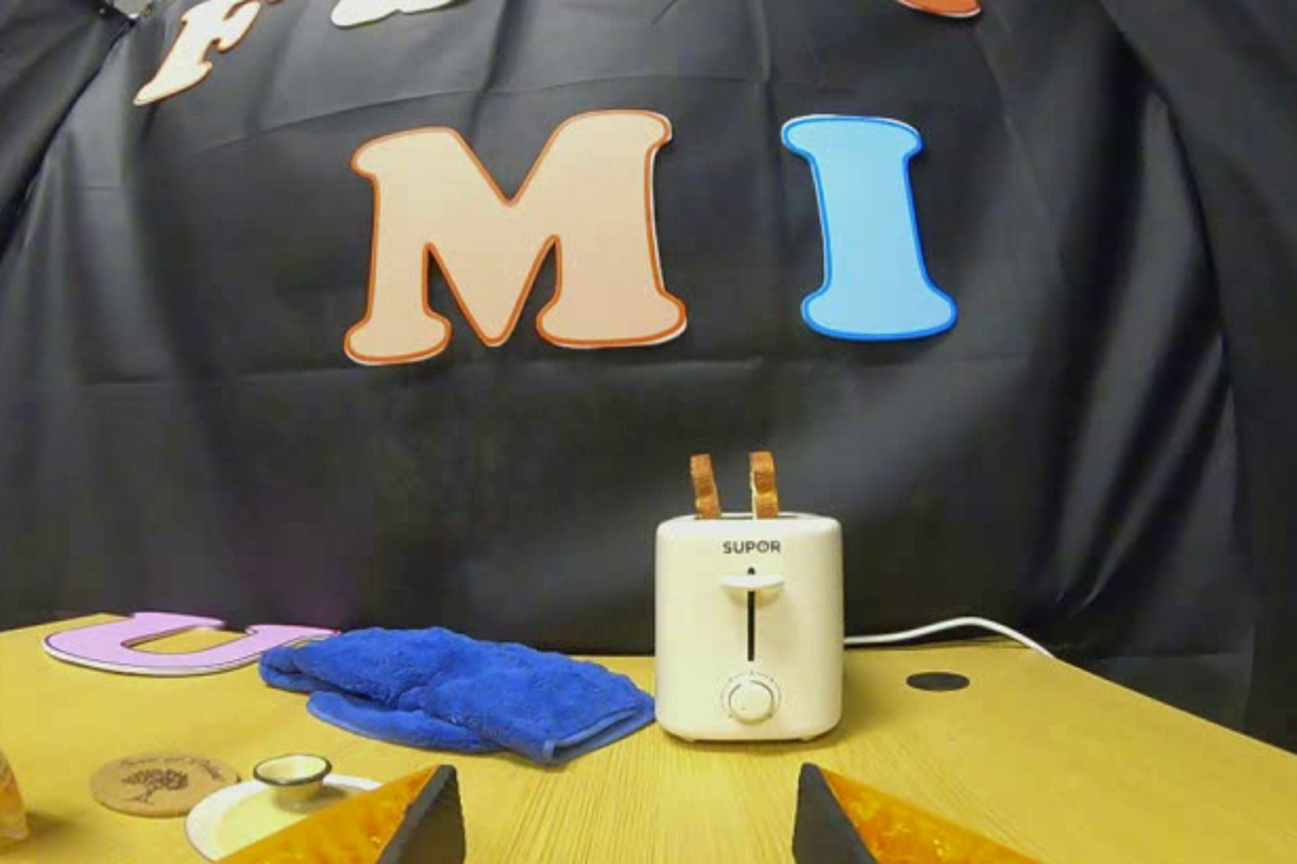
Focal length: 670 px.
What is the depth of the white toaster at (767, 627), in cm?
46.8
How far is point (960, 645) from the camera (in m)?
0.687
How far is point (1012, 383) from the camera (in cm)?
66.2
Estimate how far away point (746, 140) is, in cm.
68.0
